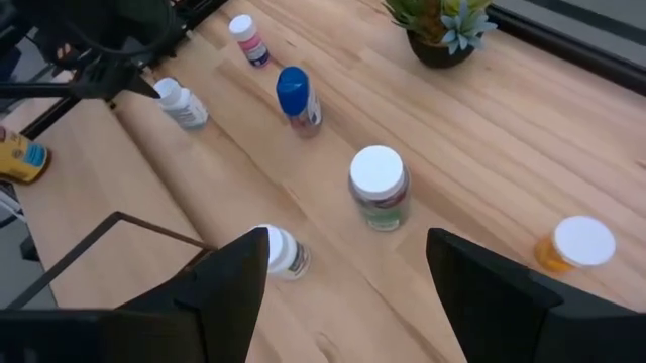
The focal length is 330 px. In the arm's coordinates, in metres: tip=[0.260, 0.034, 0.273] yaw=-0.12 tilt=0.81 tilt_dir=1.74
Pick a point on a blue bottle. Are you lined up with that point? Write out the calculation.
Blue bottle: pixel (295, 90)
Going straight down, the gripper lands at: (403, 302)
Offset right in the picture ≈ -0.103 m
Offset up in the picture ≈ 0.242 m
Picture right, in the arm's axes = (cos(yaw), sin(yaw)) = (cos(-0.12), sin(-0.12)) = (0.993, -0.120)
Picture up, in the arm's axes = (-sin(yaw), cos(yaw)) = (0.120, 0.993)
Move = offset right · picture right + offset up · picture up = -0.103 · (0.993, -0.120) + 0.242 · (0.120, 0.993) = (-0.073, 0.253) m
Goal = tip + move = (0.260, 0.034) + (-0.073, 0.253) = (0.187, 0.287) m
Length of the move = √((-0.073)² + 0.253²) = 0.263 m
Lined up (within 0.02 m)? 0.263 ≥ 0.02, so no
